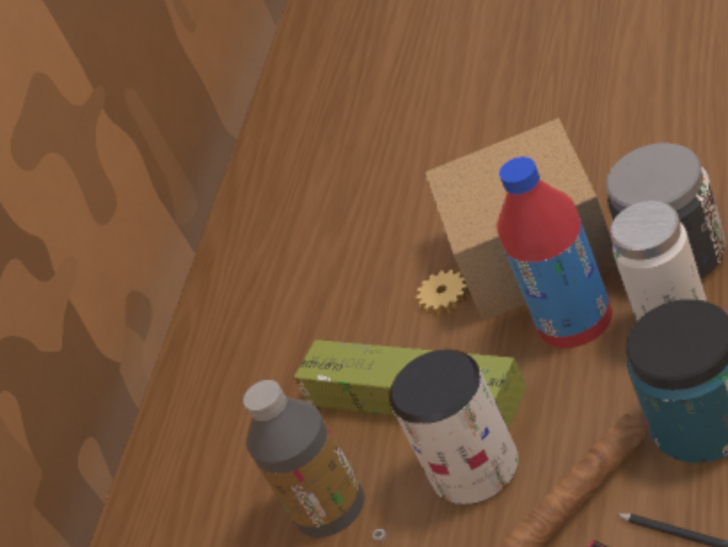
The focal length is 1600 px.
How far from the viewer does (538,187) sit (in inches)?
49.91

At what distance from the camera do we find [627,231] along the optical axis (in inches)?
49.34

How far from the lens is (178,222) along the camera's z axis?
1667mm

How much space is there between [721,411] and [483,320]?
0.293 metres

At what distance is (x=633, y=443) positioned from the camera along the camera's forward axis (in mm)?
1233

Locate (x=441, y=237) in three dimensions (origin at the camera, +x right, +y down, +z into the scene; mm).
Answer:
(73, -34, 1514)

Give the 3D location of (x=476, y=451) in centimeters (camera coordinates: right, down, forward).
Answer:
(8.6, 13.7, 122.7)

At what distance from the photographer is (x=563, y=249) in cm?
128.1

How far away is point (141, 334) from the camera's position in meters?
1.570

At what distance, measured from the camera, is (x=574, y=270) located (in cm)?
129.8

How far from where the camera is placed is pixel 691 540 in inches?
45.86

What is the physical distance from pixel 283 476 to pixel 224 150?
0.617 meters

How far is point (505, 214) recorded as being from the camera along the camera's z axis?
1.283 meters

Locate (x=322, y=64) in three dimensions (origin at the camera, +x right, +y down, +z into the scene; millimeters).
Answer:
(-46, -233, 1797)
